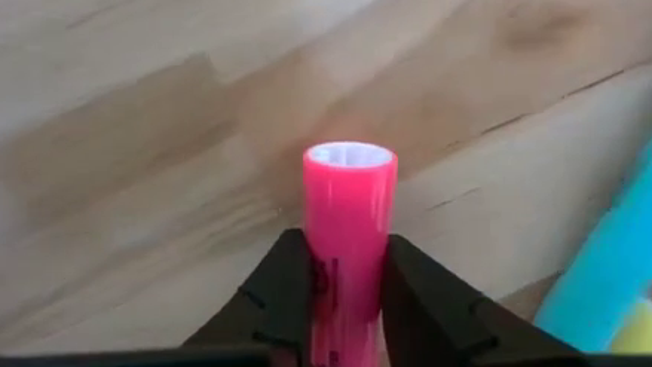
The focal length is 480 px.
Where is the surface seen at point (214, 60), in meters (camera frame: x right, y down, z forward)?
(-0.022, -0.024, 0.093)

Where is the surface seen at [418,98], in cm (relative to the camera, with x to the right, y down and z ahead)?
(2.0, -1.8, 10.4)

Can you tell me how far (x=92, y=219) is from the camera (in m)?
0.10

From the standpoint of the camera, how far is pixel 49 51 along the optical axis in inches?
3.40

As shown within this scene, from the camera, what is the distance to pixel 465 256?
12.1 centimetres

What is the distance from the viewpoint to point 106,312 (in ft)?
0.35

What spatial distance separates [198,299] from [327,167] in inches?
1.89

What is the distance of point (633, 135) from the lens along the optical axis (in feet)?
0.39

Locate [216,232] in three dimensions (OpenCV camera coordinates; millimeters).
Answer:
(-24, 11, 106)

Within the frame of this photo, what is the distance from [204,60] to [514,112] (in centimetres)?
6.9

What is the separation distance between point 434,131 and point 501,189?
2.4 cm

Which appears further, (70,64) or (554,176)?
(554,176)

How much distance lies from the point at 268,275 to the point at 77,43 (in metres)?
0.06

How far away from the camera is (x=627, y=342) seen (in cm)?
12.6

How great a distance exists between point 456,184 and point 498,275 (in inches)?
1.17

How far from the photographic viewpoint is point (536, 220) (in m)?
0.12

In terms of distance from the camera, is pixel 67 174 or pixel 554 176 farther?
pixel 554 176

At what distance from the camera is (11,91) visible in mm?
87

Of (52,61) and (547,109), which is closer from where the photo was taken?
(52,61)

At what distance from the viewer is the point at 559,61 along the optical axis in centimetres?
10.7

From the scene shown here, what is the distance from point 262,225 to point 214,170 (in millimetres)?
17
